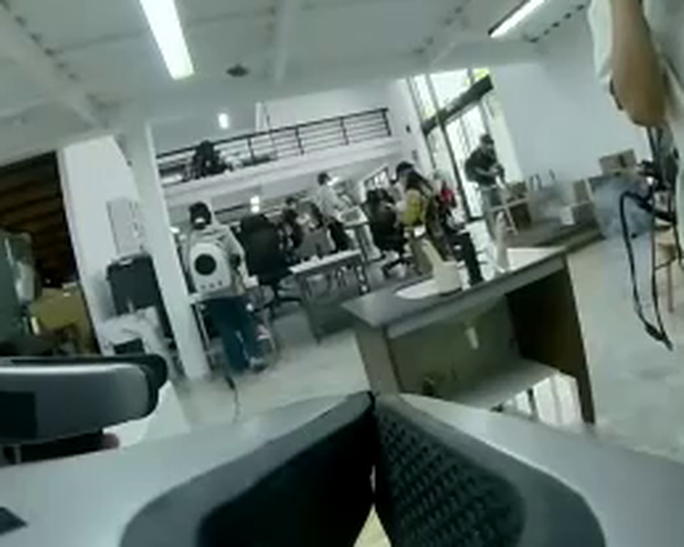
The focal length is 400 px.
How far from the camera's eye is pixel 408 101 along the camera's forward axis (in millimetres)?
4205

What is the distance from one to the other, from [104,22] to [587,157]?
465.4cm

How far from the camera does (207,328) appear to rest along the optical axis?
152.97 inches

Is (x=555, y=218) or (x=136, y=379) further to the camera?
(x=555, y=218)

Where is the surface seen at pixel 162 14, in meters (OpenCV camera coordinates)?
(-1.060, -1.420, 1.894)

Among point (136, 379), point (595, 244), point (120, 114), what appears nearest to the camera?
point (136, 379)

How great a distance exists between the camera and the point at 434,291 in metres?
1.335

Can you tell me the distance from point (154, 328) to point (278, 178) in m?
1.962

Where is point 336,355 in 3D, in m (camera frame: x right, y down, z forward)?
(-0.047, 0.669, 3.283)

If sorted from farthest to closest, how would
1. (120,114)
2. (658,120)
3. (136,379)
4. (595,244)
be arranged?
1. (595,244)
2. (120,114)
3. (658,120)
4. (136,379)

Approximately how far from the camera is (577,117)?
3.717 metres

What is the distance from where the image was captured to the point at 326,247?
4179 millimetres

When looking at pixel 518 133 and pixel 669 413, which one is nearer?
pixel 669 413

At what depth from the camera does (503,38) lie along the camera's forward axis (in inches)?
148.16

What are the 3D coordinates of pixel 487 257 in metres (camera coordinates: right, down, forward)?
(0.507, -0.047, 1.345)

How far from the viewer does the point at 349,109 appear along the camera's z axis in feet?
14.003

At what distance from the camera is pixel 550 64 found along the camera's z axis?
3.741 meters

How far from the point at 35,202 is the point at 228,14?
10.298 feet

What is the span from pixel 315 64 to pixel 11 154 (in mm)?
3193

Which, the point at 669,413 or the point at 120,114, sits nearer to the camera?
the point at 669,413

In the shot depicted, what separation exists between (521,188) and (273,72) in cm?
306.1

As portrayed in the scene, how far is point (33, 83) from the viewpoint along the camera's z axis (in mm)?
2582

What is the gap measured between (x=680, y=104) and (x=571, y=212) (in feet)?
13.560
